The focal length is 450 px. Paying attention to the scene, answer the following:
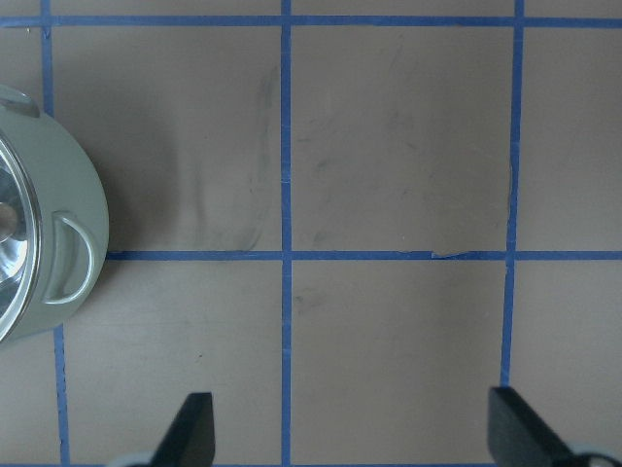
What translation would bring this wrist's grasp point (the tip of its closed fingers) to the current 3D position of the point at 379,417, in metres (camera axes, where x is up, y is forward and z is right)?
(-0.144, 0.330, 0.057)

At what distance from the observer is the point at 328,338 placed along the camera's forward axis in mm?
480

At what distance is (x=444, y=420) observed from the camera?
49.0 centimetres

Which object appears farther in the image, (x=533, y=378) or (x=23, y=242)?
(x=533, y=378)

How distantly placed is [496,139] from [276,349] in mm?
318

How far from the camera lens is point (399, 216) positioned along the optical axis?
0.47 metres

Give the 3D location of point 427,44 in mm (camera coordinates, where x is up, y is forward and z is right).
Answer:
(187, 451, 111)

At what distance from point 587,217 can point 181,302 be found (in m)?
0.44

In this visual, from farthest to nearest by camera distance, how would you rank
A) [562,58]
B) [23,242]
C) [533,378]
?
[533,378]
[562,58]
[23,242]

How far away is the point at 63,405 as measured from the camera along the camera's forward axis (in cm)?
48.5

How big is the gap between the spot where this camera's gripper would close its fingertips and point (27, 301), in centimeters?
28.9

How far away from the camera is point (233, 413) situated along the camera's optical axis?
48.8 centimetres

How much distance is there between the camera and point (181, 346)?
18.90 inches

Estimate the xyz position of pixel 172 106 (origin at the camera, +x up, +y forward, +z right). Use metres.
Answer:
(0.126, 0.455, -0.146)

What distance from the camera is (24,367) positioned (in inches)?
18.93

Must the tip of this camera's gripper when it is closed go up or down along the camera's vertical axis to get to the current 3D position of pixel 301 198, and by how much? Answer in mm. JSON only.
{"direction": "up", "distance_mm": 93}

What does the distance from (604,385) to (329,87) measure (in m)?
0.44

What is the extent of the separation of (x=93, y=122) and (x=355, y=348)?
35.9 centimetres

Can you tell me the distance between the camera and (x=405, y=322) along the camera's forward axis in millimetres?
479

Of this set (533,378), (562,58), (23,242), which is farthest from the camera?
(533,378)

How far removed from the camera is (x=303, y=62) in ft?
1.48

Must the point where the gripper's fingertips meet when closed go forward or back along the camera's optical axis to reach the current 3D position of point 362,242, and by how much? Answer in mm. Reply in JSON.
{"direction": "forward", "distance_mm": 311}

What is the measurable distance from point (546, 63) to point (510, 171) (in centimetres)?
11.4

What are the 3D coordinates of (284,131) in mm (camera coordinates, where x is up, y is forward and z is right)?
(101, 459, -33)

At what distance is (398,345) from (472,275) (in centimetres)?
10.8
